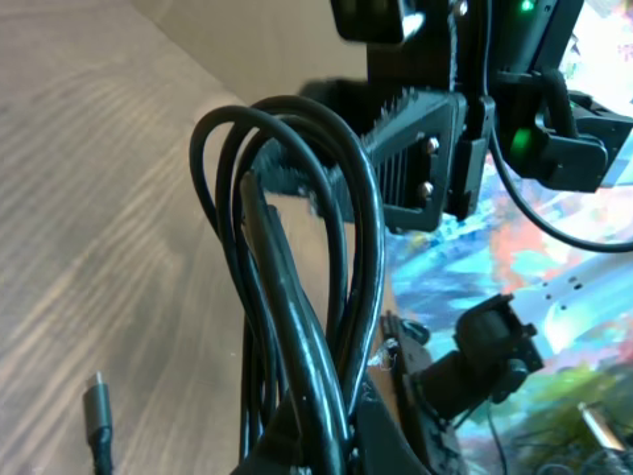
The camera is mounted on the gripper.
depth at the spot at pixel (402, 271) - 1095 mm.
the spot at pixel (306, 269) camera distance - 569 mm.
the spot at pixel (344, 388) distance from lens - 78 mm.
